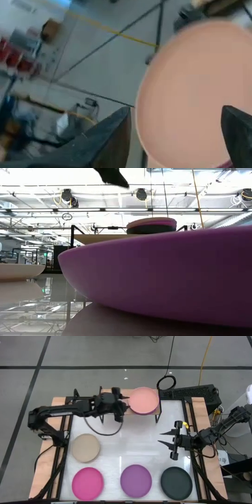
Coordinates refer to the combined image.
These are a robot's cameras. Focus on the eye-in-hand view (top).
The lateral correction needed for the peach plate seen at <206, 91> is to the right.
The peach plate seen at <206, 91> lies ahead of the gripper tips, along the gripper axis, by 0.151 m.
